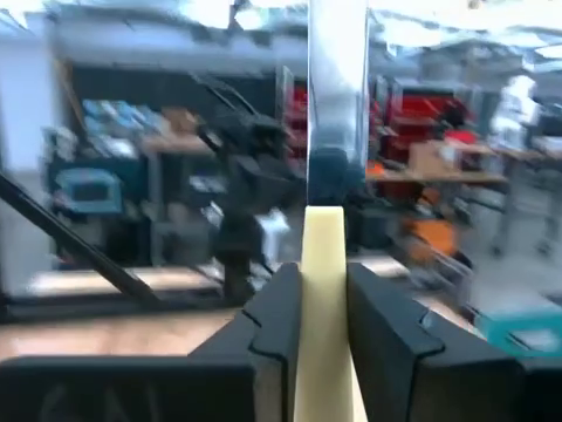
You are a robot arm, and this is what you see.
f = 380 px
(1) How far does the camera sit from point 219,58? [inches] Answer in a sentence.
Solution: Point 219,58 appears at a camera distance of 144.3in.
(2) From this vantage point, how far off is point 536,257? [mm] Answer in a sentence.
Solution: Measured from the camera, point 536,257 is 3343mm away.
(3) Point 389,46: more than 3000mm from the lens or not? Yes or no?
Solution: Yes.
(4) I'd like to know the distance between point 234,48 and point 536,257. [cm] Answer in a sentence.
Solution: The Euclidean distance from point 234,48 to point 536,257 measures 339.8cm.
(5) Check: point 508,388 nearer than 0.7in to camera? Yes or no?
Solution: No.
